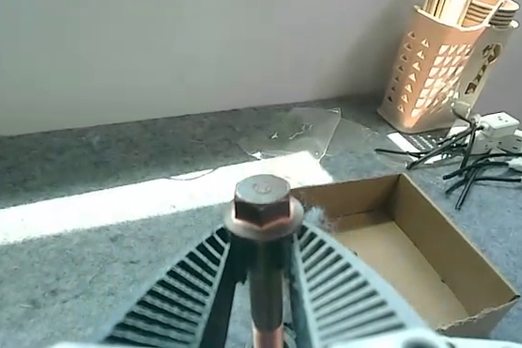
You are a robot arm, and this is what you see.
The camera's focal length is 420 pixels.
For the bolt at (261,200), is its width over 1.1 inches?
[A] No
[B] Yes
A
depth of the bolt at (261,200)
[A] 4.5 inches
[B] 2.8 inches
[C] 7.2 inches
A
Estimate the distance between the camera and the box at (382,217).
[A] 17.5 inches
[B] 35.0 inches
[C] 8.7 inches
A
